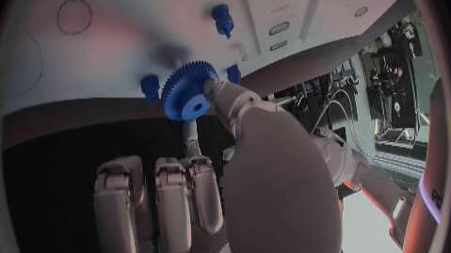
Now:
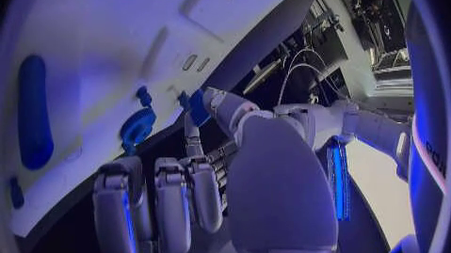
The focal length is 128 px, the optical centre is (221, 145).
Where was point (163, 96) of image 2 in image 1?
[224, 50]
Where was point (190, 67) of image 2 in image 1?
[272, 36]
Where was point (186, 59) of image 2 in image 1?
[279, 23]
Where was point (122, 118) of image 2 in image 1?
[178, 29]
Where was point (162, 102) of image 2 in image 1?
[217, 57]
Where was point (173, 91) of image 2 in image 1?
[234, 54]
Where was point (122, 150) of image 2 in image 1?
[138, 92]
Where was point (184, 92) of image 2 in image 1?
[237, 65]
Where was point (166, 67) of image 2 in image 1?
[266, 9]
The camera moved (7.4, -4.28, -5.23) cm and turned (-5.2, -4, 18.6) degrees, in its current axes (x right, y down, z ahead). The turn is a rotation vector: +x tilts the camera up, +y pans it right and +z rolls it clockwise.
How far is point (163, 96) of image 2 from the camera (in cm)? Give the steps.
Match in image 1: (224, 50)
Lens distortion: too large to triangulate
Estimated depth ≈ 18.7 cm
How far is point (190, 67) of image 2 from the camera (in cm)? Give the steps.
Match in image 1: (272, 36)
Lens distortion: too large to triangulate
Estimated depth ≈ 16.3 cm
